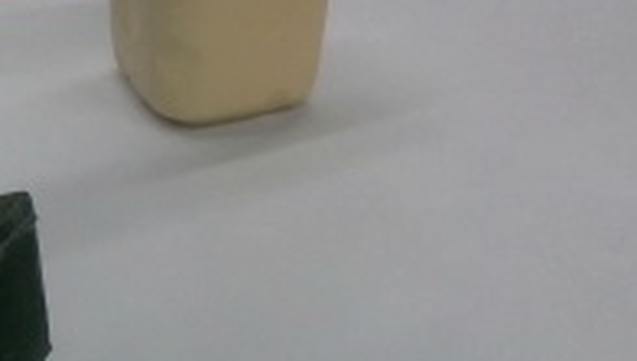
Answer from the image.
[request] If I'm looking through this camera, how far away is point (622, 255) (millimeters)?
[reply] 271 mm
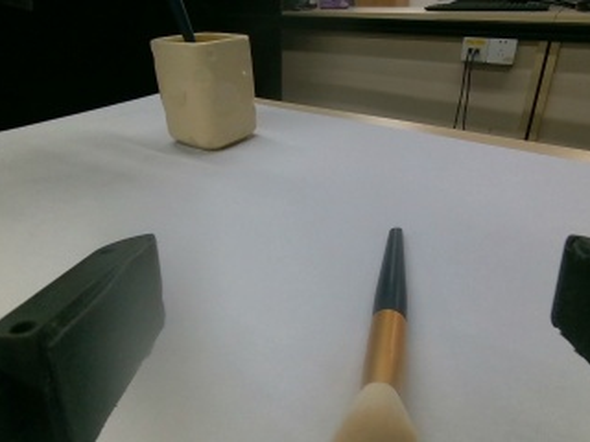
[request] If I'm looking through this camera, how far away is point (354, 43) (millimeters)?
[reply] 1502 mm
